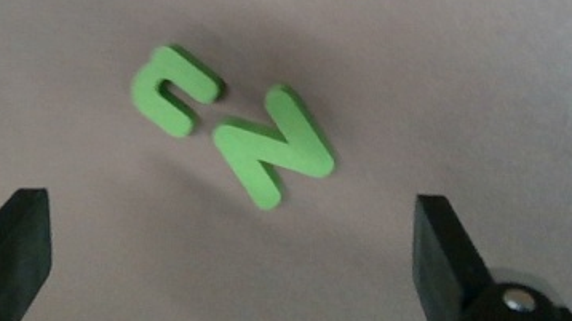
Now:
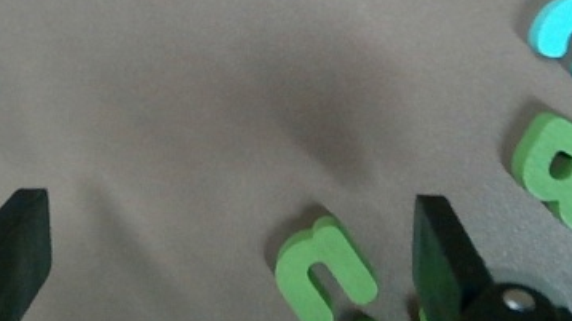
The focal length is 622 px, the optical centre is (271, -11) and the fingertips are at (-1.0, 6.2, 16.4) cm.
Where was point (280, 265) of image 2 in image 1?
[132, 91]
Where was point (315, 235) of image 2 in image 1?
[153, 58]
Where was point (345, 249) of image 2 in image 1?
[181, 62]
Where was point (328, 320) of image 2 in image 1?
[186, 124]
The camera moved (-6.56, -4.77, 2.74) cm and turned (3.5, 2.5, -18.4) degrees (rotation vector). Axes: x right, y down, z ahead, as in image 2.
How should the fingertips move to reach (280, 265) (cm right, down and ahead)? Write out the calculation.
Same point in image 1: (132, 91)
Lens distortion: small
Corrected for the turn = (132, 91) rotated by (-3.5, -2.5, 18.4) degrees = (70, 76)
Parallax in x = 70 - 280 = -210 px
Pixels from centre = 70 - 271 = -201 px
Depth = (focal length * move right - pixels from centre * move ahead) / parallax = (622 * (-6.56) - (-201) * 2.74) / (-210) = (-4080.32 - (-550.74)) / (-210) = -3529.58 / (-210) = 16.8 cm
Right of the camera = (x - centre x) * depth / focal length = (280 - 271) * 16.8 / 622 = 0.2 cm
Down from the camera = (y - centre y) * depth / focal length = (265 - (-11)) * 16.8 / 622 = 7.5 cm
Offset = (right, down, depth) - fingertips = (0.2, 7.5, 16.8) - (-1.0, 6.2, 16.4) = (1.2, 1.3, 0.4) cm
If I closed now, would that point be between the fingertips? maybe
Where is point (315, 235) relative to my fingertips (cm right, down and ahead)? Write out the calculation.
Same point in image 1: (153, 58)
Lens distortion: small
Corrected for the turn = (153, 58) rotated by (-3.5, -2.5, 18.4) degrees = (102, 51)
Parallax in x = 102 - 315 = -213 px
Pixels from centre = 102 - 271 = -169 px
Depth = (focal length * move right - pixels from centre * move ahead) / parallax = (622 * (-6.56) - (-169) * 2.74) / (-213) = (-4080.32 - (-463.06)) / (-213) = -3617.26 / (-213) = 17.0 cm
Right of the camera = (x - centre x) * depth / focal length = (315 - 271) * 17.0 / 622 = 1.2 cm
Down from the camera = (y - centre y) * depth / focal length = (235 - (-11)) * 17.0 / 622 = 6.7 cm
Offset = (right, down, depth) - fingertips = (1.2, 6.7, 17.0) - (-1.0, 6.2, 16.4) = (2.2, 0.5, 0.6) cm
If I closed now, would that point be between the fingertips? maybe
